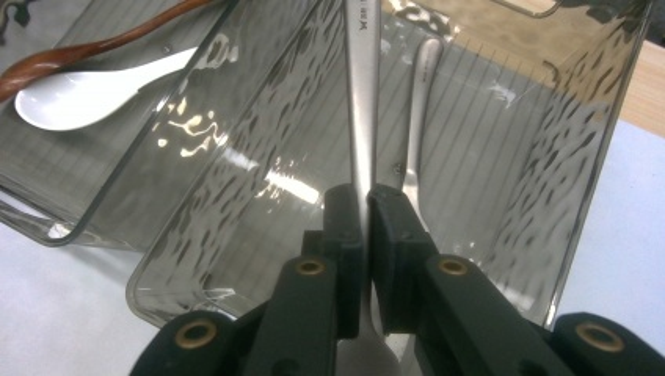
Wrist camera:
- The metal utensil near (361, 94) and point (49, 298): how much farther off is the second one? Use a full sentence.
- Point (49, 298) sits deeper in the scene than the metal utensil near (361, 94), by 12.0 centimetres.
